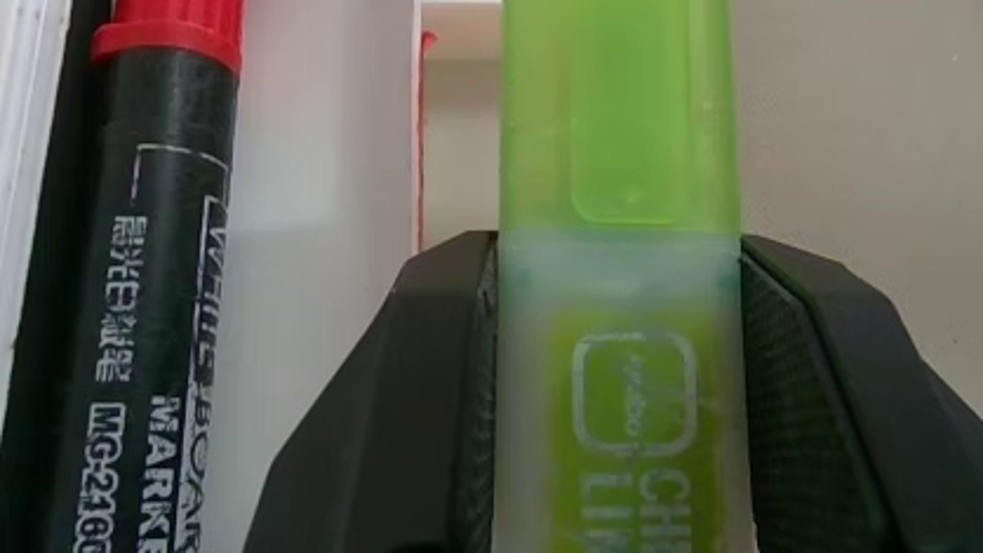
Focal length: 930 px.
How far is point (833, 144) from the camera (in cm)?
15.3
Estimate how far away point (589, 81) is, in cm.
9.9
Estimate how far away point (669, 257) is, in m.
0.091
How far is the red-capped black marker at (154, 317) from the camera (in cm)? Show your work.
Real size: about 1.7 cm
Opposite edges: (78, 310), (216, 324)
Size in the image = sqrt((216 - 78)^2 + (324 - 310)^2) = 139 px
Distance from the camera = focal length * real size / size in the image = 930 * 1.7 / 139 = 11.4 cm
